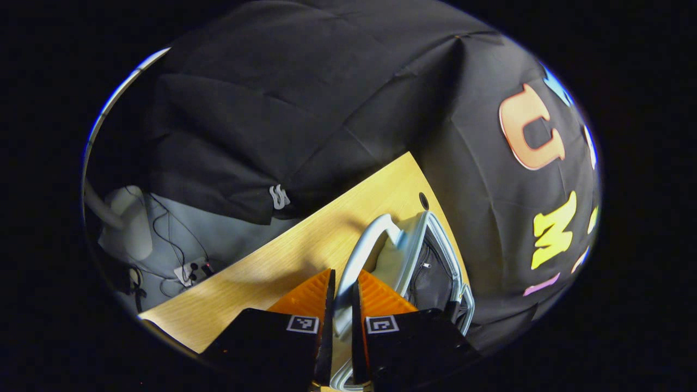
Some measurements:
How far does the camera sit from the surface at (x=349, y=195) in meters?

0.239 m.

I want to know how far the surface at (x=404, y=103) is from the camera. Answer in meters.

0.432 m.

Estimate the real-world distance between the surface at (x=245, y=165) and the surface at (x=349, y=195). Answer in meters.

0.466 m.

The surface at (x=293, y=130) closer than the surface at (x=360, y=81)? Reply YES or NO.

NO.

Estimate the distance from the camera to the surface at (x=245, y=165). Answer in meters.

0.516 m.

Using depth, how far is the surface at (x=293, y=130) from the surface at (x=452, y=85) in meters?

0.514 m.

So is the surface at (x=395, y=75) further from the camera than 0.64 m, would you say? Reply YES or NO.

NO.

